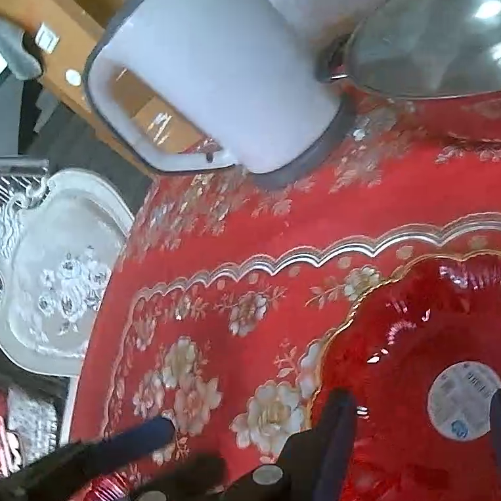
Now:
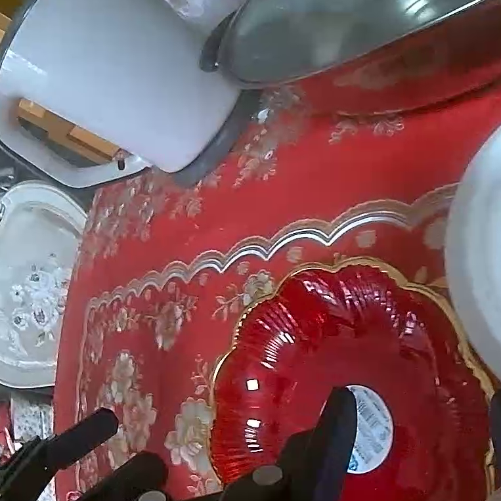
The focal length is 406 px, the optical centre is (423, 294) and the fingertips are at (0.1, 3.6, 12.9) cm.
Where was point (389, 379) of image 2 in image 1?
out of view
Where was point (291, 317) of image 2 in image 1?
[415, 299]
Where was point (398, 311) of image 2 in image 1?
out of view
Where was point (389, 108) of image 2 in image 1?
[498, 138]
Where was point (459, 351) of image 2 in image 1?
out of view
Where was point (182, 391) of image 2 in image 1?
[260, 374]
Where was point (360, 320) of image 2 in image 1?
[479, 305]
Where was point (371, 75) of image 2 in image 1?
[491, 108]
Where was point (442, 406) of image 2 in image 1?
out of view
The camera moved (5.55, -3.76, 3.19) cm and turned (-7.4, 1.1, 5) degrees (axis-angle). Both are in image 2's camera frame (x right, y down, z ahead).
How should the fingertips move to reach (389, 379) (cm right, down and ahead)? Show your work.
In image 1: out of view, so can't triangulate
Depth ≈ 18.4 cm
Right of the camera = (x - centre x) · depth / focal length = (389 - 423) · 18.4 / 406 = -1.5 cm
Down from the camera = (y - centre y) · depth / focal length = (379 - 294) · 18.4 / 406 = 3.9 cm
Offset = (right, down, depth) - fingertips = (-1.5, 3.9, 18.4) - (0.1, 3.6, 12.9) = (-1.6, 0.3, 5.5) cm
Between the fingers? no
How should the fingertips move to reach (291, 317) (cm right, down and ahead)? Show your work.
In image 1: (415, 299)
Lens distortion: small
With the camera's turn undone = (415, 299) rotated by (7.4, -1.1, -5) degrees = (405, 247)
Shift in x = 405 - 291 = 114 px
Pixels from centre = 405 - 423 = -18 px
Depth = (focal length · move right - pixels from centre · move ahead) / shift = (406 · 5.55 - (-18) · 3.19) / 114 = (2253.3 - (-57.42)) / 114 = 2310.72 / 114 = 20.3 cm
Right of the camera ≈ -6.9 cm
Down from the camera ≈ 1.2 cm
Offset = (right, down, depth) - fingertips = (-6.9, 1.2, 20.3) - (0.1, 3.6, 12.9) = (-7.0, -2.4, 7.4) cm
Between the fingers? no
